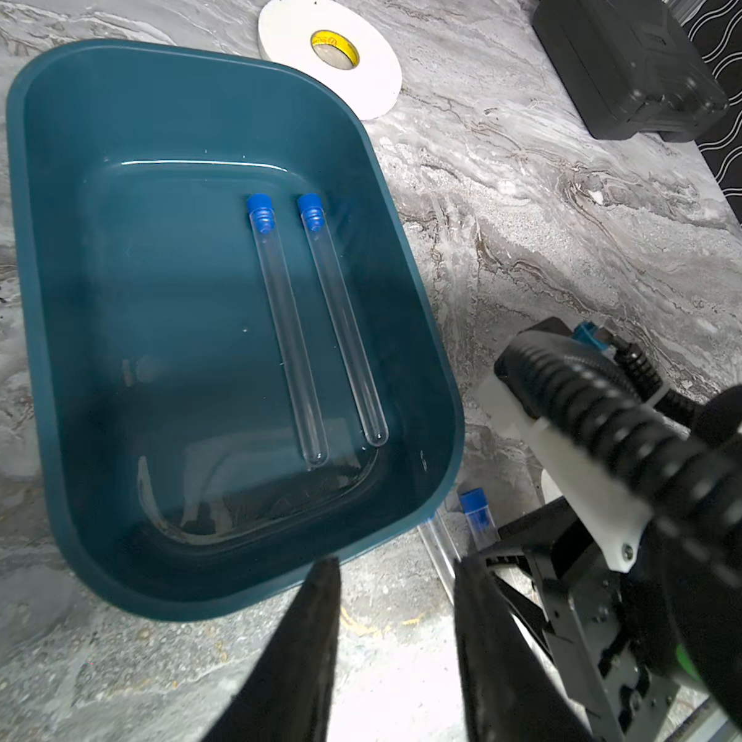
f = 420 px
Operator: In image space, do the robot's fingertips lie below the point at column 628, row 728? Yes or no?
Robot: No.
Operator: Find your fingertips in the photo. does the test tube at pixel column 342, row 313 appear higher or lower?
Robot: The test tube at pixel column 342, row 313 is higher in the photo.
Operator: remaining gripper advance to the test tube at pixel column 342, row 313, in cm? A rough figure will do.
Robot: The along-axis distance from the fingertips to the test tube at pixel column 342, row 313 works out to 19 cm.
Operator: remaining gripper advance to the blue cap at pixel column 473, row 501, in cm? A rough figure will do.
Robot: The along-axis distance from the fingertips to the blue cap at pixel column 473, row 501 works out to 13 cm.
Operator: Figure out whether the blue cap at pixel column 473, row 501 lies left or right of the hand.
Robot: Measured against the claw, the blue cap at pixel column 473, row 501 lies right.
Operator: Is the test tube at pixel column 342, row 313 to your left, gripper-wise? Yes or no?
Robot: Yes.
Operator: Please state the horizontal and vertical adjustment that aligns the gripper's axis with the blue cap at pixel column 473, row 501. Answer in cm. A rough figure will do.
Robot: In the gripper frame, pointing the fingers straight at the blue cap at pixel column 473, row 501 calls for a shift of 5 cm right and 11 cm down.
